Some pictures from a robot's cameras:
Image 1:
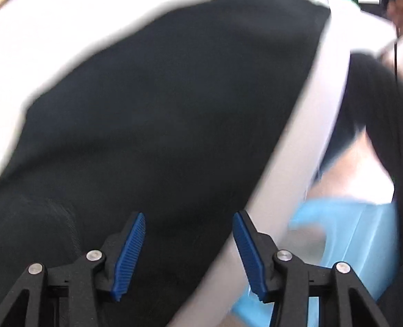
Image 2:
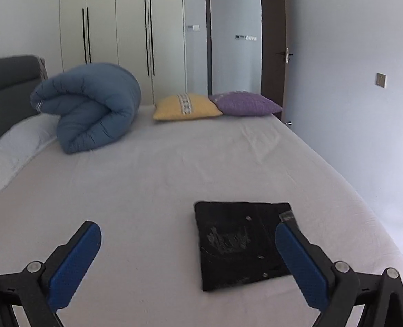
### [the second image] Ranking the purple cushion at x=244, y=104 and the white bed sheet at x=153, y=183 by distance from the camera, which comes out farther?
The purple cushion

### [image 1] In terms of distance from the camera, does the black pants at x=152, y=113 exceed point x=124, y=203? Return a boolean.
True

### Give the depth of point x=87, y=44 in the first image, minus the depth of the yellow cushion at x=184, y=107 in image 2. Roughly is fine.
-0.98 m

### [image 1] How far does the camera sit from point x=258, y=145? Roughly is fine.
About 0.23 m

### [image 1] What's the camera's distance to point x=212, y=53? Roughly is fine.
About 0.27 m

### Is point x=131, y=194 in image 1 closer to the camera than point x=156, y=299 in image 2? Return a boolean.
True

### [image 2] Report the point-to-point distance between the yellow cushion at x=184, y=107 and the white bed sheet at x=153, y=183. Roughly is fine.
About 0.70 m

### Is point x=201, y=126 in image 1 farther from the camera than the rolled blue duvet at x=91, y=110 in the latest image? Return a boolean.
False

